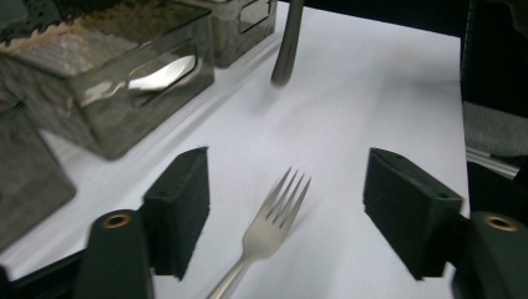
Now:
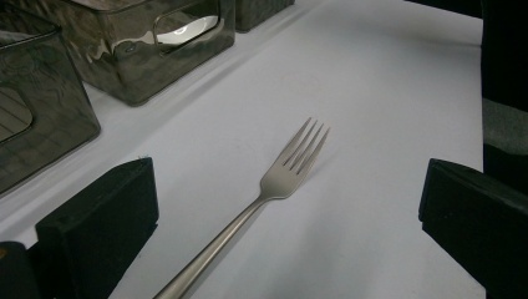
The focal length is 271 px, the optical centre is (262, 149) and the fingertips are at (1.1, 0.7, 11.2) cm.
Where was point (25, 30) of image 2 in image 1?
out of view
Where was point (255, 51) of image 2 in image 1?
[236, 88]
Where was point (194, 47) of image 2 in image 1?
[172, 93]
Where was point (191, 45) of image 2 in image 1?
[168, 92]
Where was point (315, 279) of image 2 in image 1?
out of view
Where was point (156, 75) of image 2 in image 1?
[132, 126]
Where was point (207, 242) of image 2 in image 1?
out of view
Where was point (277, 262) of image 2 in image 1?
out of view
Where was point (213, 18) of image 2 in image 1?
[191, 59]
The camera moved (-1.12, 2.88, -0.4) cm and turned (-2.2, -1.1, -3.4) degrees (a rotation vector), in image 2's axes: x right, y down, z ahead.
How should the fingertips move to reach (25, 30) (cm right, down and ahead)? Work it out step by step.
Match in image 1: out of view, so can't triangulate
Estimated depth: about 17.2 cm
Right of the camera: about -15.2 cm
Down from the camera: about -7.6 cm
From the fingertips = (right, down, depth) - fingertips = (-15.2, -7.6, 17.2) - (1.1, 0.7, 11.2) = (-16.3, -8.3, 6.0) cm
Is that point where the fingertips would close? no
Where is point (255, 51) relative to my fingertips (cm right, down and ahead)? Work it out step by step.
Match in image 1: (236, 88)
Lens distortion: small
Corrected for the turn = (236, 88) rotated by (2.2, 1.1, 3.4) degrees = (245, 76)
Parallax in y = 76 - 51 = 25 px
Pixels from centre = 76 - 149 = -73 px
Depth = (focal length * move down - pixels from centre * move ahead) / parallax = (271 * 2.88 - (-73) * (-0.4)) / 25 = (780.48 - 29.2) / 25 = 751.28 / 25 = 30.1 cm
Right of the camera = (x - centre x) * depth / focal length = (255 - 262) * 30.1 / 271 = -0.8 cm
Down from the camera = (y - centre y) * depth / focal length = (51 - 149) * 30.1 / 271 = -10.9 cm
From the fingertips = (right, down, depth) - fingertips = (-0.8, -10.9, 30.1) - (1.1, 0.7, 11.2) = (-1.9, -11.6, 18.9) cm
Is that point where the fingertips would close? no
